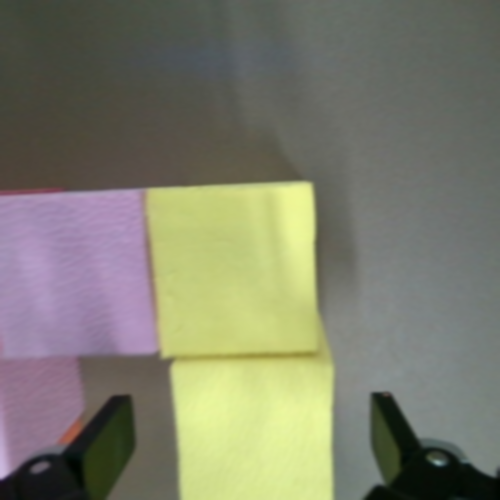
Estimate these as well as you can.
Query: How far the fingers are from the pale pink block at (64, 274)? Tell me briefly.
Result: About 0.086 metres.
